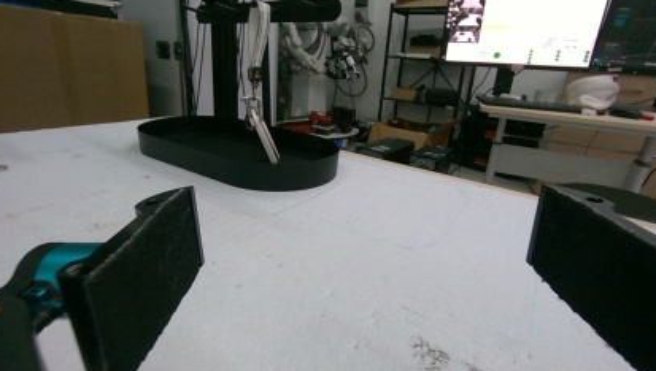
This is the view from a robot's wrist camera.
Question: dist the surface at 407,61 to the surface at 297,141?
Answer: Measured point to point, the surface at 407,61 and the surface at 297,141 are 122.7 in apart.

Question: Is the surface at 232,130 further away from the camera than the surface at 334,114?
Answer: nope

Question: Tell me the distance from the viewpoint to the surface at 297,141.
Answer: The depth of the surface at 297,141 is 19.2 in.

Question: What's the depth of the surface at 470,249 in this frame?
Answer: Looking through the camera, the surface at 470,249 is about 10.6 in away.

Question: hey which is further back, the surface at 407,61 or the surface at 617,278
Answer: In terms of distance to the camera, between the surface at 407,61 and the surface at 617,278 the larger belongs to the surface at 407,61.

